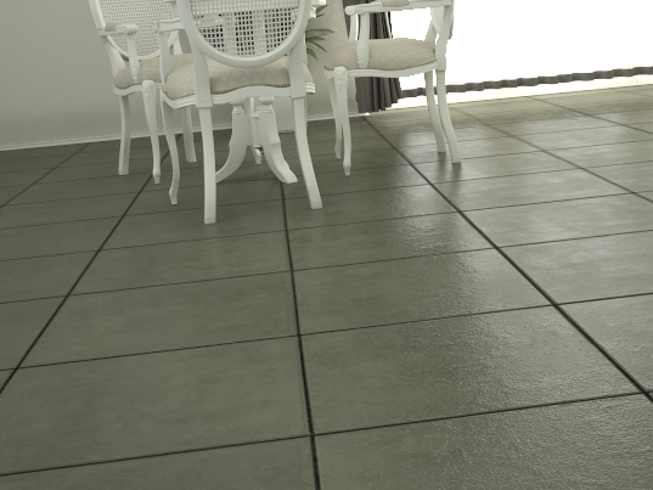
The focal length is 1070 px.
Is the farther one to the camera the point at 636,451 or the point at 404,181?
the point at 404,181

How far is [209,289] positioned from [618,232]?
118cm

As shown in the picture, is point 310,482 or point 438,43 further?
point 438,43

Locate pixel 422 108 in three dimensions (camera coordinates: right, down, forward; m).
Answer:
(0.66, -0.93, 7.28)

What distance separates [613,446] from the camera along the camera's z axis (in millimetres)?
1700

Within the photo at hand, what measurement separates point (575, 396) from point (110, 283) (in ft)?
5.25

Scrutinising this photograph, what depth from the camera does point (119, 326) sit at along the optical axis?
2.67 metres

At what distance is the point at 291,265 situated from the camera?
311cm

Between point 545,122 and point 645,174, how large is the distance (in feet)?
6.37

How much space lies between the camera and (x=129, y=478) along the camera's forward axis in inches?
70.4

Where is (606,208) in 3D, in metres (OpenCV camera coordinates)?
(0.91, -0.12, 3.46)

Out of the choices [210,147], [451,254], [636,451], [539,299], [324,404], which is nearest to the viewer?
[636,451]

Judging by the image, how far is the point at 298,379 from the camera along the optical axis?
2156mm

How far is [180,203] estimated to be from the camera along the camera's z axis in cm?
436

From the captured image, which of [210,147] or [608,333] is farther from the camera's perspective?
[210,147]

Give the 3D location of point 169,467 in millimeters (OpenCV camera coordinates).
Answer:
(-252, 356, 1811)

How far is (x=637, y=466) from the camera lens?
1626 mm

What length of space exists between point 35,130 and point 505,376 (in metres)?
5.61

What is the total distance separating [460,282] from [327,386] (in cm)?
74

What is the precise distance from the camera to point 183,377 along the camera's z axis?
225 centimetres

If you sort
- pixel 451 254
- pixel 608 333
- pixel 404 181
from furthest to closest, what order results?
pixel 404 181, pixel 451 254, pixel 608 333

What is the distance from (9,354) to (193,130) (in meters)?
4.73

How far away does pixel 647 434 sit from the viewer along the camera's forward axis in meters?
1.73
